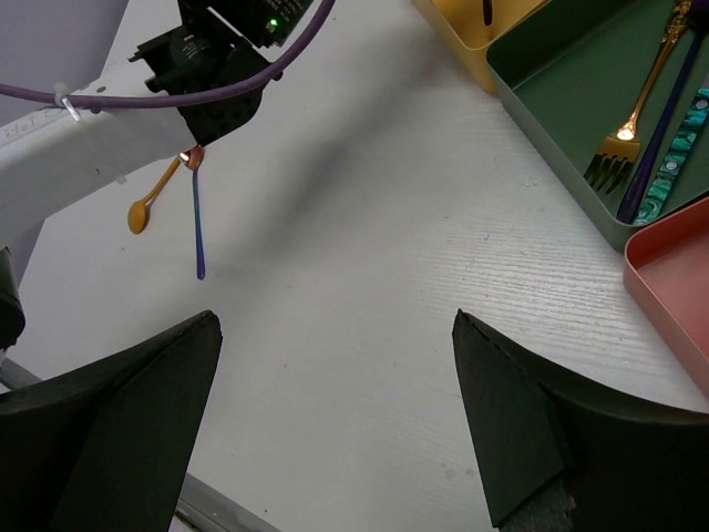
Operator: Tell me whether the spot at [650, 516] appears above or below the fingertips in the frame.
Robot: Below
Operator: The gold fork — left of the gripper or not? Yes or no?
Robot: No
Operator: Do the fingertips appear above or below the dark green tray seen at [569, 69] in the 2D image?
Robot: Below
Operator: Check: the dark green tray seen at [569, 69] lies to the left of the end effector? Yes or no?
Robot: No
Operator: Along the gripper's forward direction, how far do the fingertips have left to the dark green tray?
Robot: 27.6 centimeters
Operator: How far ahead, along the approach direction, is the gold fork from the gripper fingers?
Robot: 18.1 centimeters
